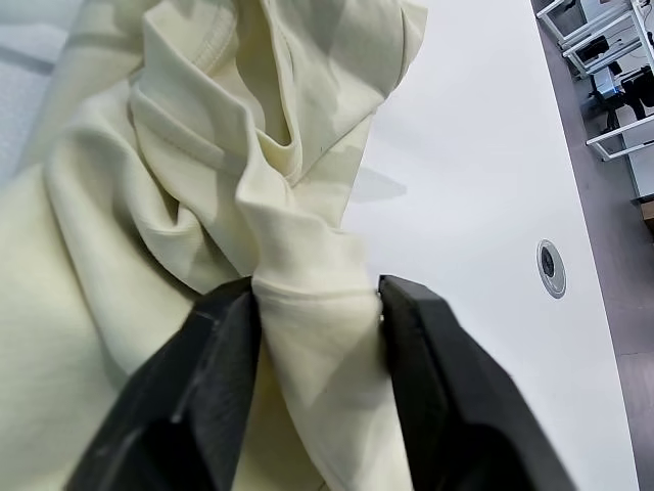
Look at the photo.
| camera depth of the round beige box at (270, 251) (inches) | not in the image |
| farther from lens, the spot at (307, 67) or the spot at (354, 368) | spot at (307, 67) |
